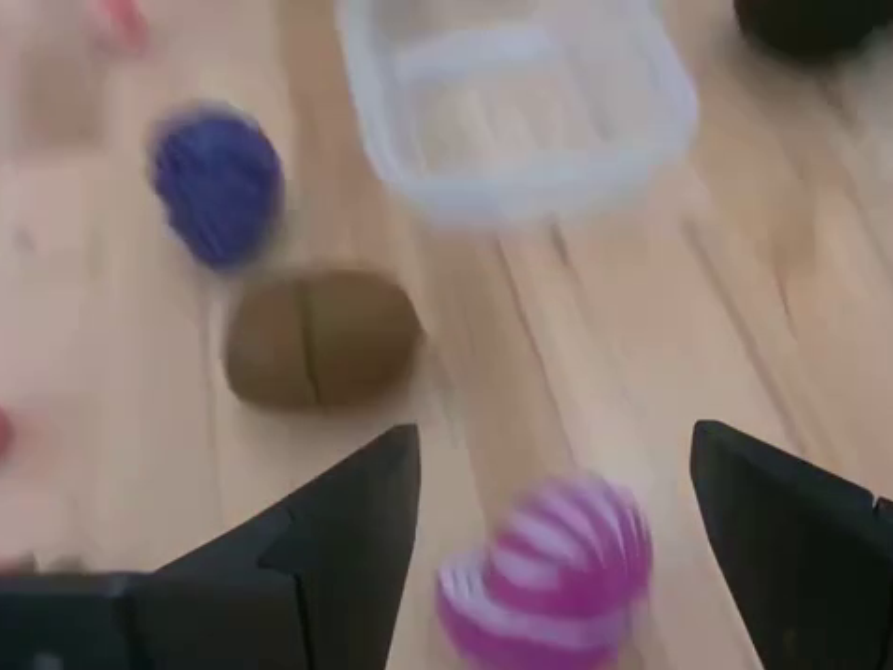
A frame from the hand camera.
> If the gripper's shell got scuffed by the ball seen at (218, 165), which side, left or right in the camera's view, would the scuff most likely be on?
Left.
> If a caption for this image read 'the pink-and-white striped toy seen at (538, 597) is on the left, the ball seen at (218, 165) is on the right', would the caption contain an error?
Yes.
